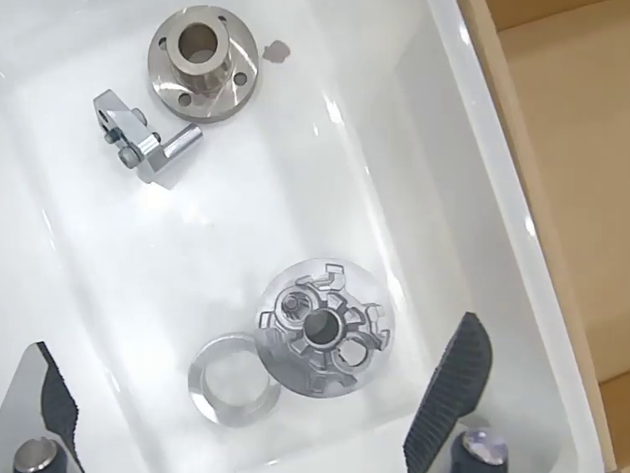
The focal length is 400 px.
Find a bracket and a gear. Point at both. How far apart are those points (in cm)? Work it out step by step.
Bracket: pixel (140, 142), depth ≈ 19.6 cm
Gear: pixel (323, 338), depth ≈ 17.0 cm
Gap in the image plane ≈ 12.7 cm
Depth gap = 19.6 - 17.0 = 2.6 cm
Distance = √(gap in the image plane² + depth gap²) = √(12.7² + 2.6²) = 13.0 cm
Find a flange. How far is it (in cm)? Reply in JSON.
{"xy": [201, 63], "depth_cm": 19.2}
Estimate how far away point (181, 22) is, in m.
0.19
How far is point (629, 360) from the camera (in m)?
0.22
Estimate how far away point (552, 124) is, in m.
0.21
